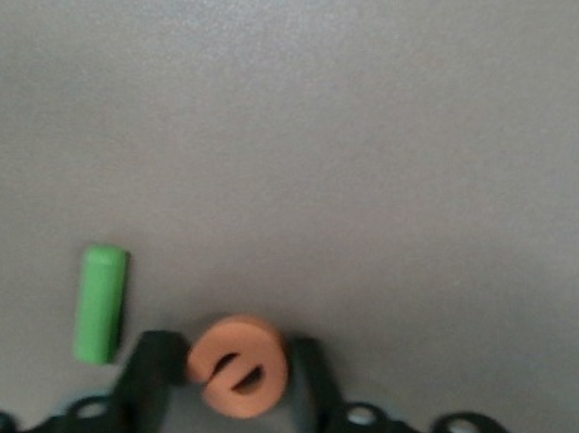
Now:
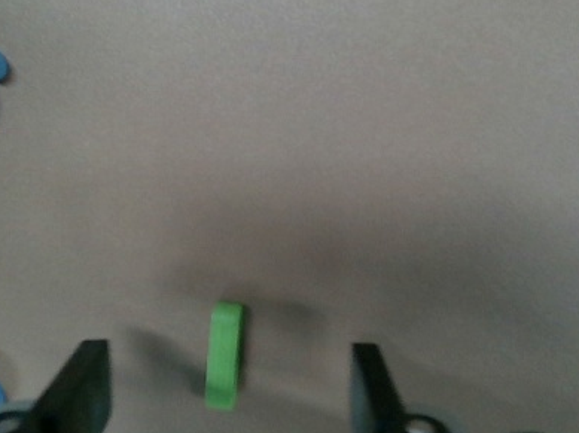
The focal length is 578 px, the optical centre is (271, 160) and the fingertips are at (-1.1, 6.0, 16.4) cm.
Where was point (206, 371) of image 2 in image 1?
[75, 317]
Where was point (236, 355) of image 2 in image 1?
[114, 304]
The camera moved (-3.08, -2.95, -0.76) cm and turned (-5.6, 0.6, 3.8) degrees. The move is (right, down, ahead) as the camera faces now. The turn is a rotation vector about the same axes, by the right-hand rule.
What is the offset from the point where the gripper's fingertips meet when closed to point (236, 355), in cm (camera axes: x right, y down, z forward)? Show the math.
Same point in image 1: (114, 304)
Lens distortion: small
Without the rotation = (114, 304) rotated by (5.6, -0.6, -3.8) degrees = (119, 256)
Shift in x = 119 − 236 = -117 px
Pixels from centre = 119 − 271 = -152 px
Depth = (focal length × move right − pixels from centre × move ahead) ÷ shift = (578 × (-3.08) − (-152) × (-0.76)) ÷ (-117) = (-1780.24 − 115.52) ÷ (-117) = -1895.76 ÷ (-117) = 16.2 cm
Right of the camera = (x − centre x) × depth ÷ focal length = (236 − 271) × 16.2 ÷ 578 = -1.0 cm
Down from the camera = (y − centre y) × depth ÷ focal length = (355 − 160) × 16.2 ÷ 578 = 5.5 cm
From the fingertips = (right, down, depth) − fingertips = (-1.0, 5.5, 16.2) − (-1.1, 6.0, 16.4) = (0.1, -0.5, -0.2) cm
If I closed now, would that point be between the fingertips? yes
